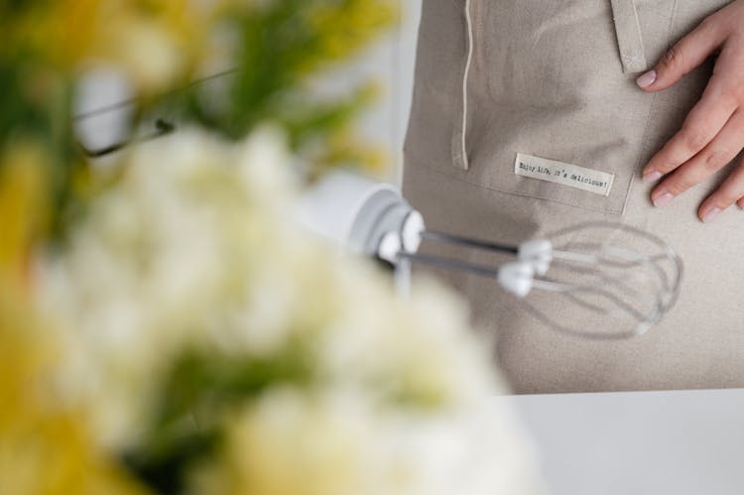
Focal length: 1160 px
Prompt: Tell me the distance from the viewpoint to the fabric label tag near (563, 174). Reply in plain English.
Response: The distance between the camera and the fabric label tag near (563, 174) comes out to 725 mm.

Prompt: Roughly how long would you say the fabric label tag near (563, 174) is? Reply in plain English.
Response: At full length, the fabric label tag near (563, 174) measures close to 62 mm.

